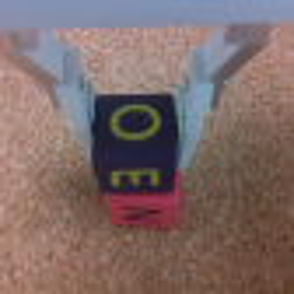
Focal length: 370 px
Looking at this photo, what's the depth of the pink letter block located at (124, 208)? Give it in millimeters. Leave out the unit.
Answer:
182
